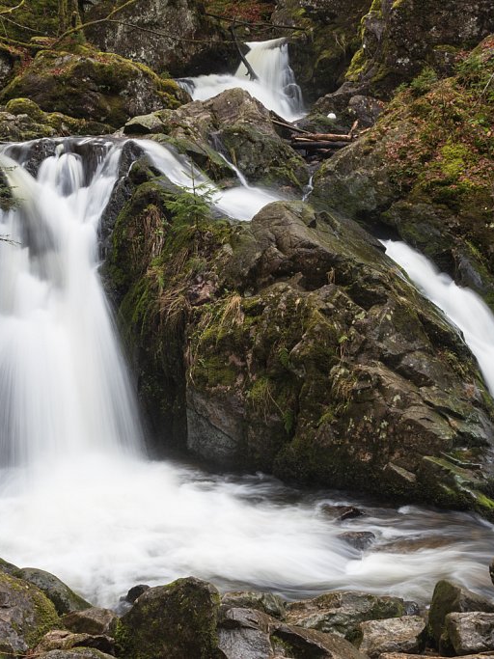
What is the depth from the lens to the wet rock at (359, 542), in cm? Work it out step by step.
Edges: (338, 536), (376, 536)
Physical size across the view ~ 34.7 cm
Size in pixels = 376 - 338 = 38 px
Focal length ~ 630 px
Depth = focal length * physical size / size in pixels = 630 * 34.7 / 38 = 575.3 cm
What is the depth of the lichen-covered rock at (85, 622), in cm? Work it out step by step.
Edges: (61, 619), (116, 619)
Physical size across the view ~ 33.8 cm
Size in pixels = 116 - 61 = 55 px
Depth = focal length * physical size / size in pixels = 630 * 33.8 / 55 = 387.2 cm
